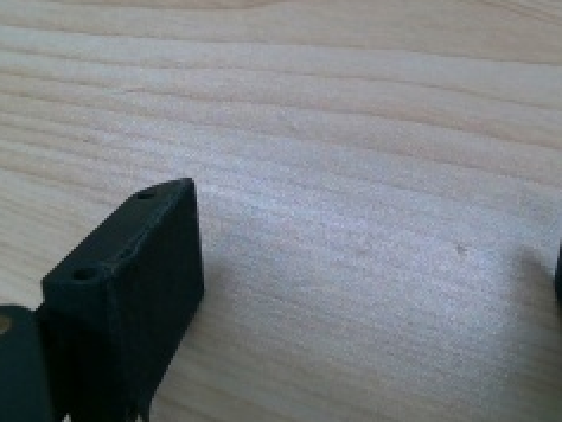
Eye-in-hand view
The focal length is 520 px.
Report the depth value at pixel (x=508, y=17). Answer: 13.1 cm
Report the depth value at pixel (x=48, y=254). Answer: 11.2 cm
Report the depth value at pixel (x=129, y=413). Answer: 7.0 cm
Report the depth value at pixel (x=428, y=20). Answer: 13.3 cm
Report the depth value at pixel (x=285, y=164). Answer: 11.6 cm
